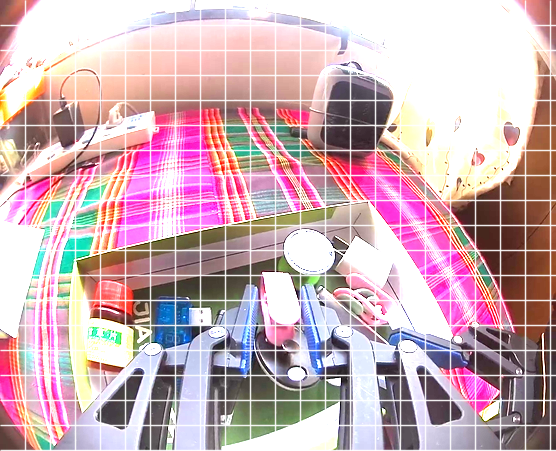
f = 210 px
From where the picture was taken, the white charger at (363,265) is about 15.2 cm away.
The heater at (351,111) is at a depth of 24.5 cm.
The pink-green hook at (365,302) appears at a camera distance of 13.7 cm.
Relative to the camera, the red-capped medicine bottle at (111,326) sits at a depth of 8.6 cm.
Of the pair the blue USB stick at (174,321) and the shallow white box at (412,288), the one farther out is the shallow white box.
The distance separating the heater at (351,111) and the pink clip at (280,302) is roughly 26.5 cm.
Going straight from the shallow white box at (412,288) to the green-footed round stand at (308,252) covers 9.7 cm.
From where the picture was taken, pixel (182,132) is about 28.1 cm away.
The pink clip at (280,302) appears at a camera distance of 11.7 cm.
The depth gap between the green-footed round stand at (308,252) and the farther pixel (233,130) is 16.2 cm.
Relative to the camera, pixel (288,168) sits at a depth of 25.4 cm.
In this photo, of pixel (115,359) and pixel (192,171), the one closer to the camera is pixel (115,359).
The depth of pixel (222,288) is 14.6 cm.
